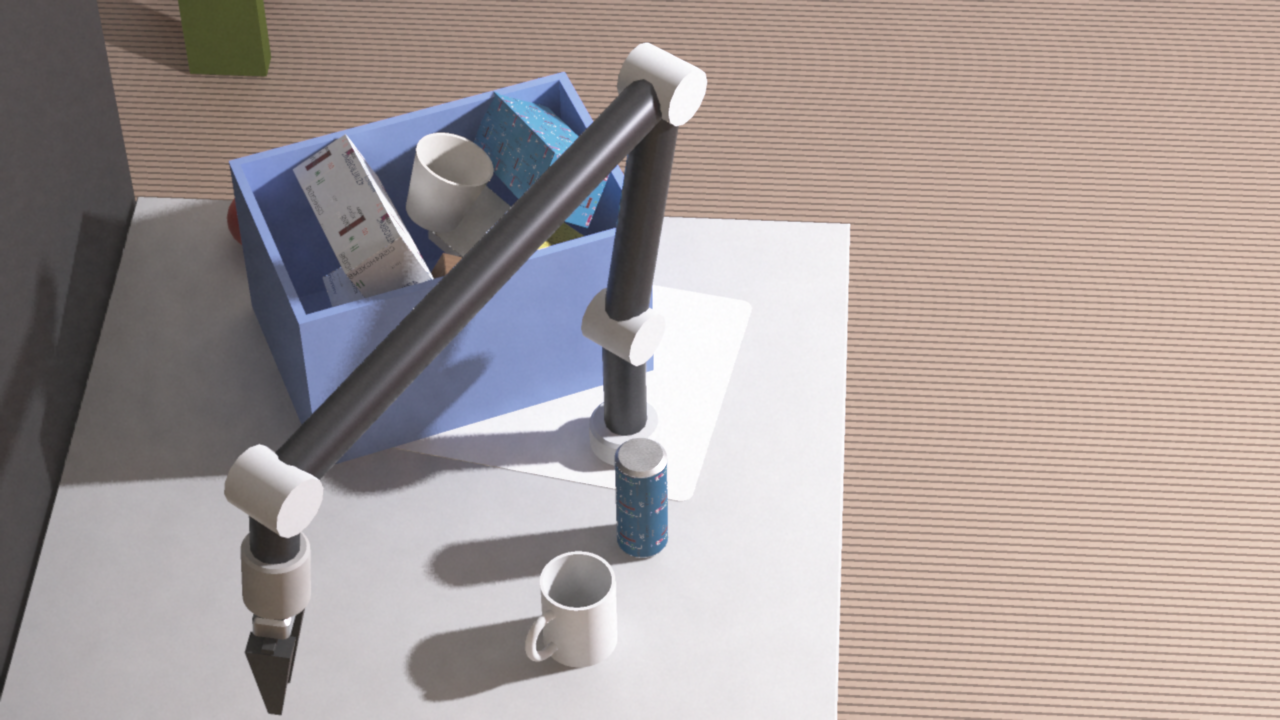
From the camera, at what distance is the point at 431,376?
117.81 inches

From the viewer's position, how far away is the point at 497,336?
2.99 metres

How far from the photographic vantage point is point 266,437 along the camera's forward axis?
3060mm

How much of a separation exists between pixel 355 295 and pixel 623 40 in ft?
5.12

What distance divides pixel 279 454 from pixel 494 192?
75.3 cm

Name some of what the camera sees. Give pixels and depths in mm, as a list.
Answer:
- cup [446, 181]: 2986 mm
- box [360, 220]: 2941 mm

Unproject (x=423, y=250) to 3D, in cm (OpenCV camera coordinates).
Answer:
(-24.4, -12.3, 322.0)

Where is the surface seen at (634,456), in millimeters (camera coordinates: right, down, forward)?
(-5, 96, 2856)

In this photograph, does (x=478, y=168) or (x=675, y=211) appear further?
(x=675, y=211)

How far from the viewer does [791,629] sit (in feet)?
9.43

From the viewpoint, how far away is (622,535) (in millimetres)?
2922

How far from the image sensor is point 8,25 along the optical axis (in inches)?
109.66

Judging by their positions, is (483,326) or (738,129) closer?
(483,326)

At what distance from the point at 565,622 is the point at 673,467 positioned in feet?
0.95

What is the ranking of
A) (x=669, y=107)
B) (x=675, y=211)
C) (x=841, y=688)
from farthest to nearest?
1. (x=675, y=211)
2. (x=841, y=688)
3. (x=669, y=107)

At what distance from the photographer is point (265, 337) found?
3.16 meters

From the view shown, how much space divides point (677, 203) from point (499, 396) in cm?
124.1

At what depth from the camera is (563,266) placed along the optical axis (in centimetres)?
295.2
